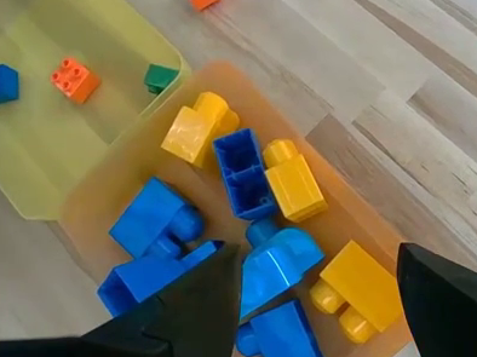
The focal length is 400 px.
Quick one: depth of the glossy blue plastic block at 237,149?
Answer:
Approximately 314 mm
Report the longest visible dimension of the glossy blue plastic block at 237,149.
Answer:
Approximately 69 mm
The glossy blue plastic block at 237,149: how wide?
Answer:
Approximately 32 mm
